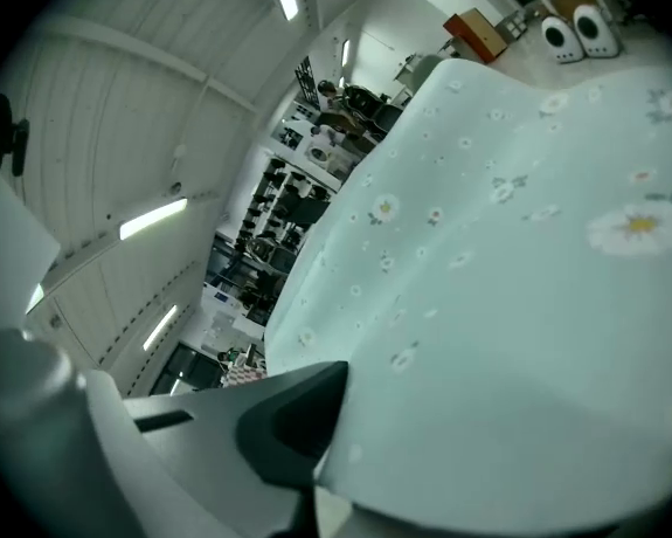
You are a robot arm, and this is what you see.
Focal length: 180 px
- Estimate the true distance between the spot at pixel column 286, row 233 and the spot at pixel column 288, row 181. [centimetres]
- 96.5 cm
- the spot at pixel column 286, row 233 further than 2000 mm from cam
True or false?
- True
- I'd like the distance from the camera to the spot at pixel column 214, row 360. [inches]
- 164.3 in
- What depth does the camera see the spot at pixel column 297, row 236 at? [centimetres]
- 346.3 cm
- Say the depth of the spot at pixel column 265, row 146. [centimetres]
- 288.8 cm
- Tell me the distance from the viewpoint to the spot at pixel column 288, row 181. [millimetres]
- 2771 mm
